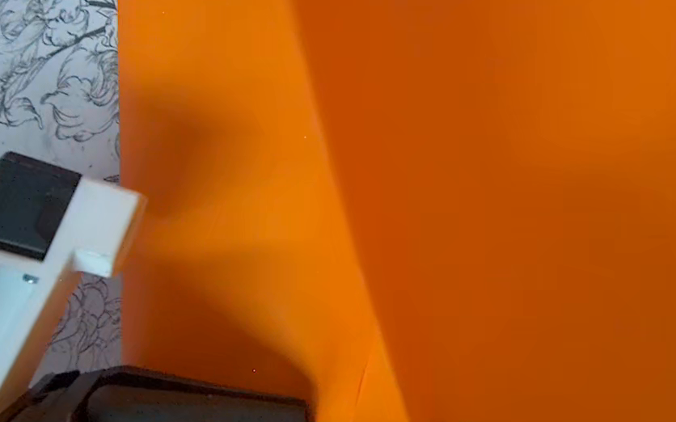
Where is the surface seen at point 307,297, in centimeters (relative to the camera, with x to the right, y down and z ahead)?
(-1.1, 3.3, 24.1)

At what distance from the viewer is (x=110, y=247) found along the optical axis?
0.199 meters

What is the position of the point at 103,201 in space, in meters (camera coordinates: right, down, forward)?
(-0.076, -0.004, 0.203)

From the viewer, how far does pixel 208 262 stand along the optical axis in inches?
9.93

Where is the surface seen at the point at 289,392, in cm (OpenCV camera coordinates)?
(-1.8, 7.0, 24.3)

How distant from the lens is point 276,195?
0.803ft

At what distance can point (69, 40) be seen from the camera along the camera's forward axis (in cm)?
37.9

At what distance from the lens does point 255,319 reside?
0.247m

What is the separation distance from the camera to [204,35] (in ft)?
0.845

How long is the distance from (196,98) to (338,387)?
13.3 centimetres

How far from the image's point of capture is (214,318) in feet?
0.826

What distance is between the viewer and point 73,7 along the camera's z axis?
1.256ft

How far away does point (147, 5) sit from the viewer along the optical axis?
0.878 feet
